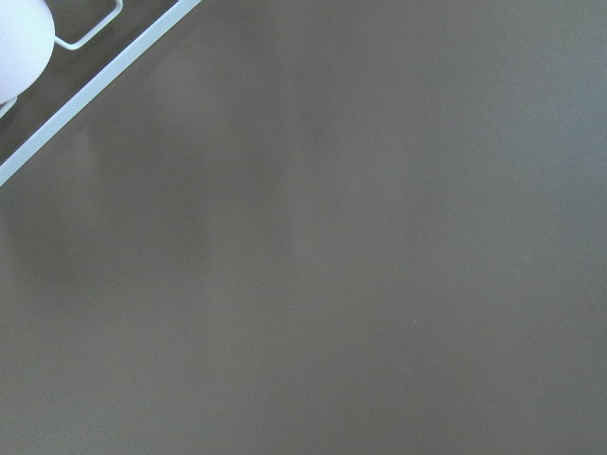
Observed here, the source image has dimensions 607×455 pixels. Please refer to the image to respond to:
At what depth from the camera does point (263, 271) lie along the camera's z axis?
285mm

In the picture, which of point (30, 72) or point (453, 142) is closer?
point (30, 72)

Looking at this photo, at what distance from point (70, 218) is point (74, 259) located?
0.027m

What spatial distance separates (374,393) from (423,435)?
4.2 centimetres

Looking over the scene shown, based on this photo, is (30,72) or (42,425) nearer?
(30,72)

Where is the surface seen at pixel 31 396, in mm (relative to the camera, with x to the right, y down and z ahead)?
(-176, 108, 284)

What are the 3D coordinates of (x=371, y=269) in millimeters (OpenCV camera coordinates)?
(43, 26, 285)

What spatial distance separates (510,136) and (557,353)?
14.3 cm

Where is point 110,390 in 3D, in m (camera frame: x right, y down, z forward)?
(-0.125, 0.103, 0.284)

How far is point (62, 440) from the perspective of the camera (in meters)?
0.284

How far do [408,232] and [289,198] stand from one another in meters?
0.080

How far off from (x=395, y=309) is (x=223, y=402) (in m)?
0.126

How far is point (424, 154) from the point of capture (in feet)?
0.938

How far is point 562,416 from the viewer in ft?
0.931

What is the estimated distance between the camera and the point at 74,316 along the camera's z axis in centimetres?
28.5

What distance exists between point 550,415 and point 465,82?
22.3 centimetres

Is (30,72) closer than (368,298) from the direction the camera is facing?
Yes

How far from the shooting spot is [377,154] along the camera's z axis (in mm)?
286

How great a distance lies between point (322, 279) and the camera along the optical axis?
0.935ft

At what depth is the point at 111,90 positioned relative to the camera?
287mm

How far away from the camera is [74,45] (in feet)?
0.942
